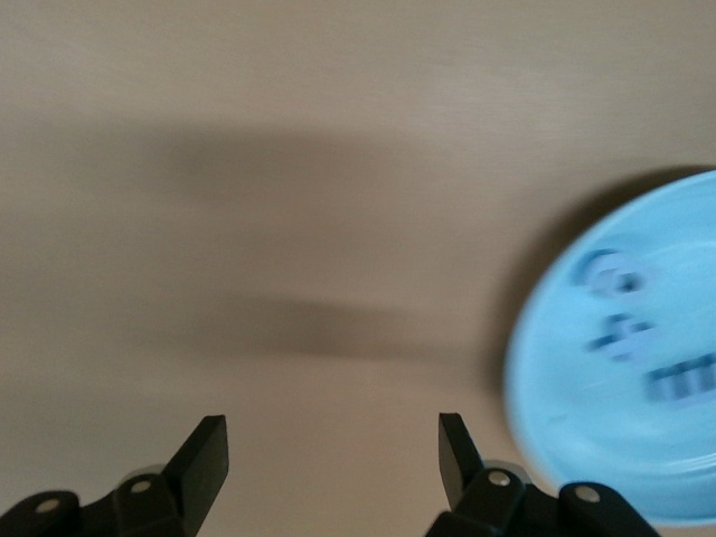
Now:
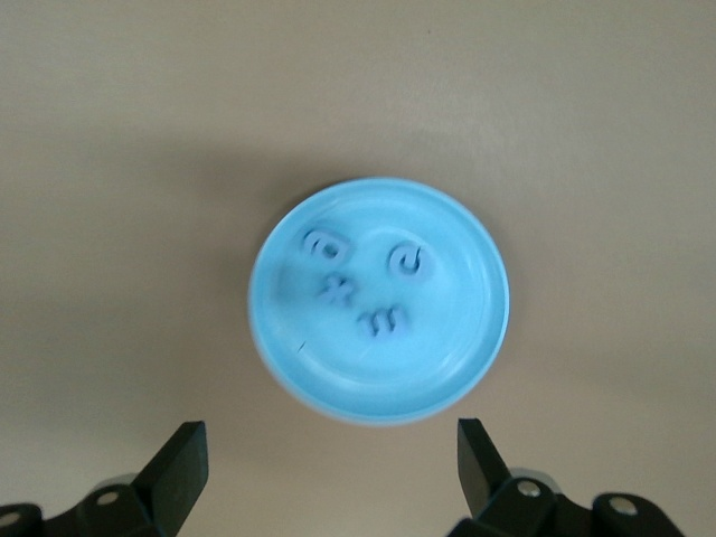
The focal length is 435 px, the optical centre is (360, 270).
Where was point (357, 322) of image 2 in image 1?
[651, 382]
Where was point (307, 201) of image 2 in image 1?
[622, 210]
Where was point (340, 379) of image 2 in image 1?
[621, 463]
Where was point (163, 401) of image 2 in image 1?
[349, 508]
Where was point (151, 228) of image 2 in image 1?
[337, 270]
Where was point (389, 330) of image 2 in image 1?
[701, 388]
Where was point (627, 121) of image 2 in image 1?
out of view
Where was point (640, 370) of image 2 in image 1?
out of view
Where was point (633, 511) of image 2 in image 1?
on the gripper
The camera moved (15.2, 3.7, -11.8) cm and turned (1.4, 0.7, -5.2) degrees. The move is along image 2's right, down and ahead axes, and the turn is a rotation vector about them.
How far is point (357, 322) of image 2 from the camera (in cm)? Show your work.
Same point in image 1: (651, 382)
Lens distortion: small
Corrected for the turn = (651, 382) rotated by (-1.4, -0.7, 5.2) degrees = (634, 418)
Parallax in x = 634 - 357 = 277 px
Pixels from centre = 634 - 360 = 274 px
Depth = (focal length * move right - pixels from centre * move ahead) / parallax = (435 * 15.2 - 274 * (-11.8)) / 277 = (6612 - (-3233.2)) / 277 = 9845.2 / 277 = 35.5 cm
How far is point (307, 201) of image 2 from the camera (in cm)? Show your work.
Same point in image 1: (622, 210)
Lens distortion: small
Corrected for the turn = (622, 210) rotated by (-1.4, -0.7, 5.2) degrees = (618, 245)
Parallax in x = 618 - 307 = 311 px
Pixels from centre = 618 - 360 = 258 px
Depth = (focal length * move right - pixels from centre * move ahead) / parallax = (435 * 15.2 - 258 * (-11.8)) / 311 = (6612 - (-3044.4)) / 311 = 9656.4 / 311 = 31.0 cm
